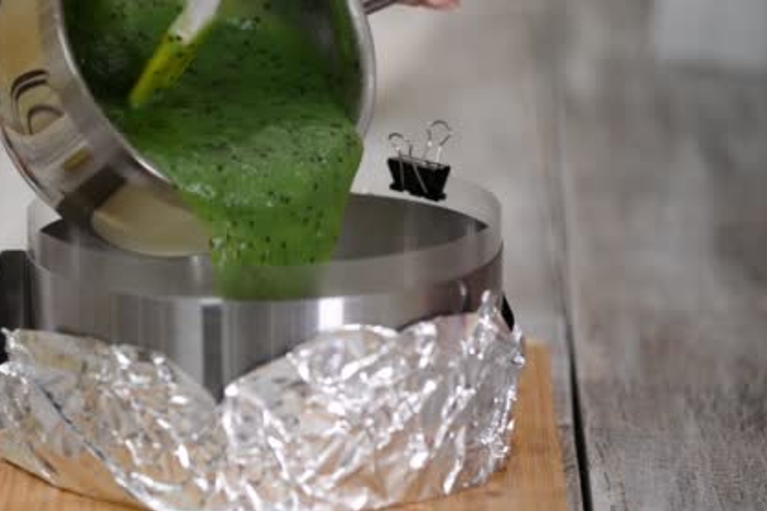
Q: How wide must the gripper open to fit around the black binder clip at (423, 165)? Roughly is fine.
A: 3 cm
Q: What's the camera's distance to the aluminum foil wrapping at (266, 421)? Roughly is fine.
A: 102 cm
